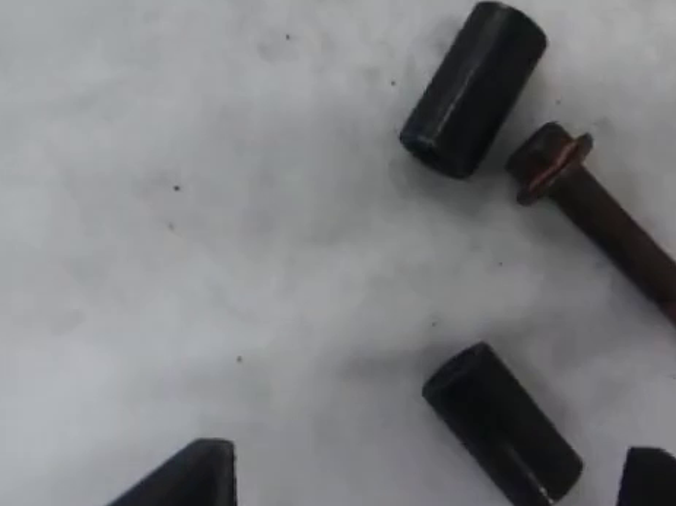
A ruler laid along the black sleeve seen at (501, 429) would read about 0.037 metres.
The black sleeve seen at (501, 429) is approximately 0.017 metres in width.
The vector from the black sleeve seen at (501, 429) to the rusty bolt seen at (632, 254) has a length of 0.050 metres.
The camera sees the rusty bolt seen at (632, 254) at a depth of 0.162 metres.
